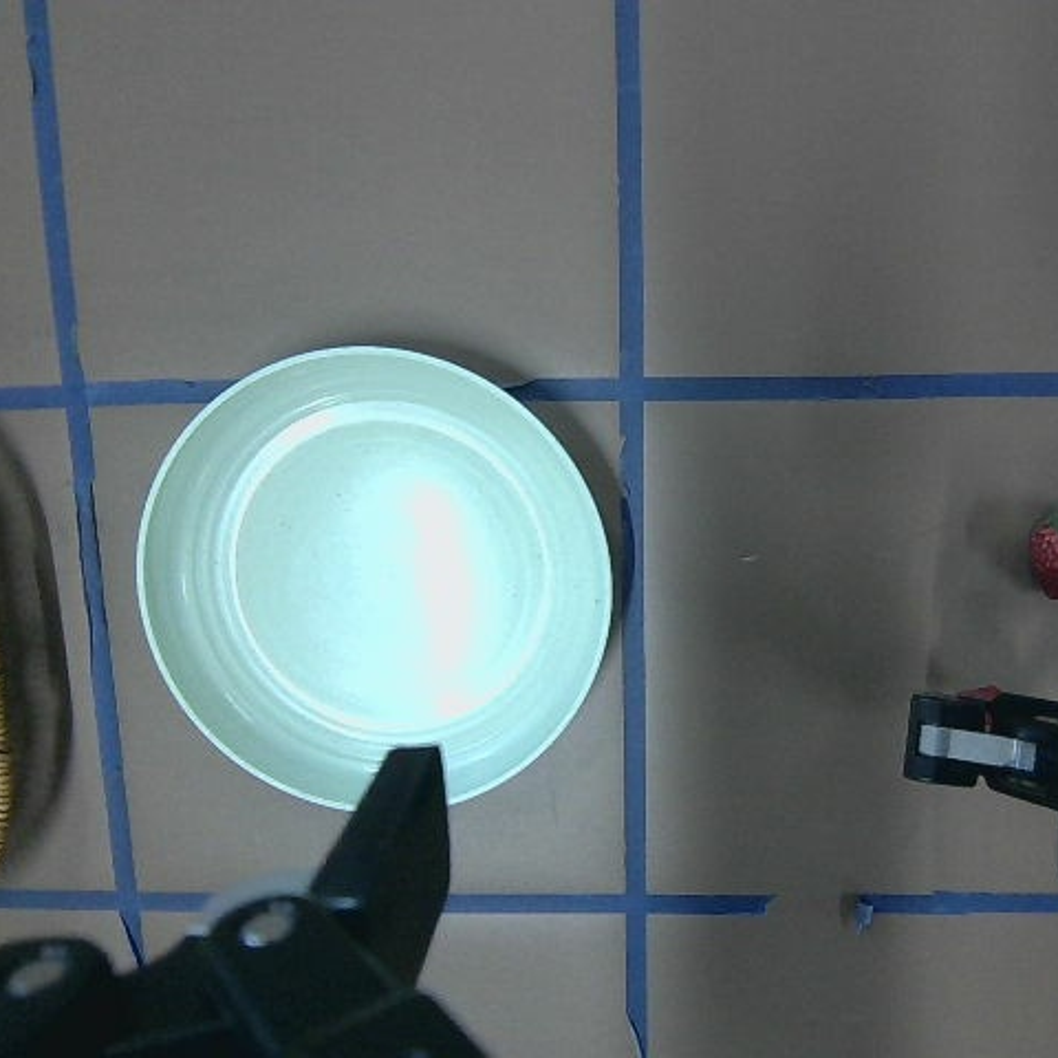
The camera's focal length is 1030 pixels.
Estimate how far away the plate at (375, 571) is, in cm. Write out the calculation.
Real size ≈ 19.4 cm
Edges: (140, 589), (608, 562)
Size in the image = sqrt((608 - 140)^2 + (589 - 562)^2) = 469 px
Depth = focal length * real size / size in the image = 1030 * 19.4 / 469 = 42.6 cm
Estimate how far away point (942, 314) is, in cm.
42.3
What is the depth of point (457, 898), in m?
0.47
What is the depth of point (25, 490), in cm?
44.4
